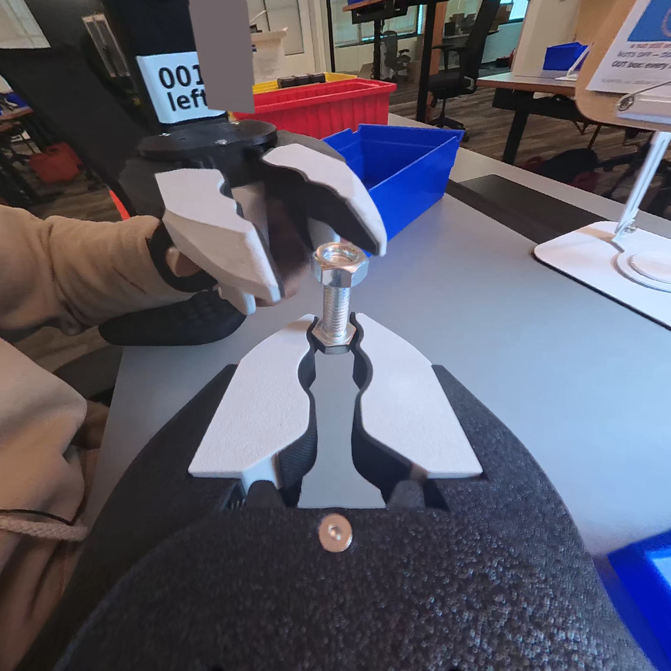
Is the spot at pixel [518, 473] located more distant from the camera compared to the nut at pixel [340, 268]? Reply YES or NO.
NO.
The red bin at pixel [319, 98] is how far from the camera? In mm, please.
679 millimetres.
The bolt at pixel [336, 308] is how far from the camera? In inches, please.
4.0 inches.
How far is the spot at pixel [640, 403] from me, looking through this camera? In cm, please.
23.0 centimetres.
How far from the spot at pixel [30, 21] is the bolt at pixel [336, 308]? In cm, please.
705.6 centimetres.
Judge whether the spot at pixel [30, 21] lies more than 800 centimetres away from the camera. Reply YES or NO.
NO.
